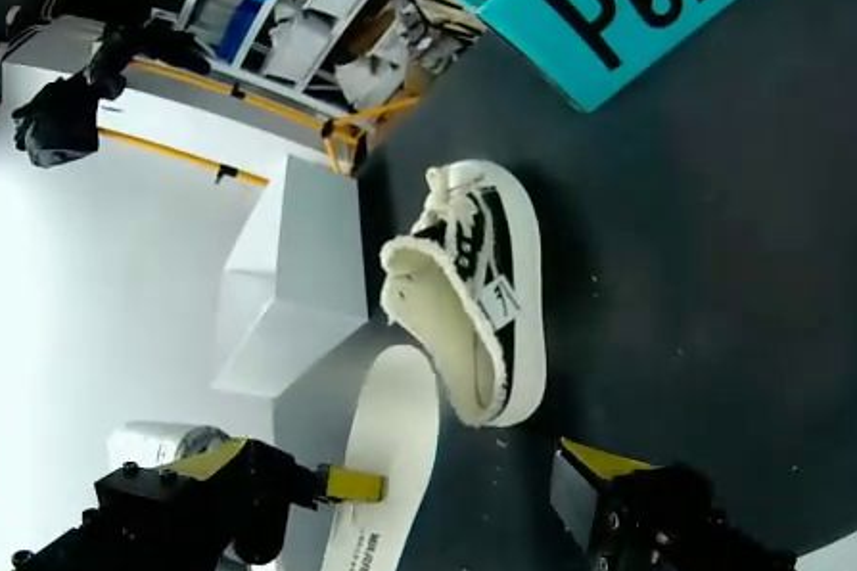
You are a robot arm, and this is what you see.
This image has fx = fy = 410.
Q1. Judging by the image, how wide do you think the shoe seen at column 463, row 288 is? Give it in centimetres. Tell me briefly.
A1. Approximately 13.7 centimeters.

